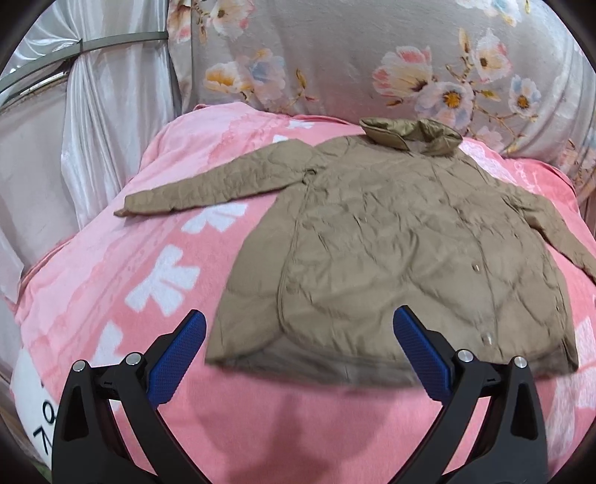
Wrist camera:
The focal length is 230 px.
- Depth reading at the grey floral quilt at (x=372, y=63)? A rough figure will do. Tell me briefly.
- About 46 cm.
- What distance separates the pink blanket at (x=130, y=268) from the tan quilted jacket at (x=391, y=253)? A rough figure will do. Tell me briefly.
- About 36 cm.
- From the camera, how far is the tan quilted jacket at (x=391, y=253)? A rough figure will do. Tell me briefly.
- 25 cm.
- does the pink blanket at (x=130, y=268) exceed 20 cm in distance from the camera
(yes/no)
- yes
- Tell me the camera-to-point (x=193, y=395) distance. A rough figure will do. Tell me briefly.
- I'd estimate 16 cm.
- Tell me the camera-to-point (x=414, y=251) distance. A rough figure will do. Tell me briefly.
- About 24 cm.
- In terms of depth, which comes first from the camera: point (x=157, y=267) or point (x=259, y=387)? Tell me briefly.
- The nearer one is point (x=259, y=387).
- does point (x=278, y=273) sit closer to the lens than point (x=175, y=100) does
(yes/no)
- yes
